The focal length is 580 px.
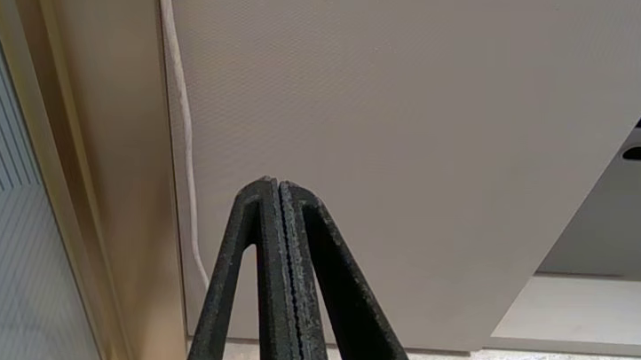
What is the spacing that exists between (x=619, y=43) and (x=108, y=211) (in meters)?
0.419

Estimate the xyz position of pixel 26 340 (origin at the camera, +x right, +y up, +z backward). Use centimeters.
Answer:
(-20.9, -11.4, -37.5)

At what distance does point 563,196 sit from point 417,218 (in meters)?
0.135

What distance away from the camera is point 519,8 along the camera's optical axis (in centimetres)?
44.7

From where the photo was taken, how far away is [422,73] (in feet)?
1.599

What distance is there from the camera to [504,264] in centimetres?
66.9

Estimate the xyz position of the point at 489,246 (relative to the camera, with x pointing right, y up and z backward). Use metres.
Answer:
(0.177, -0.072, -0.646)

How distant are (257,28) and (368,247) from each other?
0.300m

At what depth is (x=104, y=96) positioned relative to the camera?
15.68 inches

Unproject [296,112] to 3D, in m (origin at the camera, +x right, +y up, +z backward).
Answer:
(-0.023, 0.059, -0.517)

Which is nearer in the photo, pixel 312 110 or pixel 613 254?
pixel 312 110

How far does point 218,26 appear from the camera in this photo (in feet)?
1.478

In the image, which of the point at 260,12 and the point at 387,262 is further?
the point at 387,262

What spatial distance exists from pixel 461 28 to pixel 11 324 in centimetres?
38.6

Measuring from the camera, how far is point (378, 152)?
0.551 m

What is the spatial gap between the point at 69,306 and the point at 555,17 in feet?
1.460

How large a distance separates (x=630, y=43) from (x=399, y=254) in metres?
0.301

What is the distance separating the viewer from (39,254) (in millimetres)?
393

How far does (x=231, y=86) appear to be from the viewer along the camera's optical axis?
0.494 m

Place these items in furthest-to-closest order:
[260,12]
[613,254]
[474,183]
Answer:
1. [613,254]
2. [474,183]
3. [260,12]

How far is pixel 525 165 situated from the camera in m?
0.560

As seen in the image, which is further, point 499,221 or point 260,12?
point 499,221

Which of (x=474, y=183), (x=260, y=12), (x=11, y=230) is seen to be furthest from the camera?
(x=474, y=183)
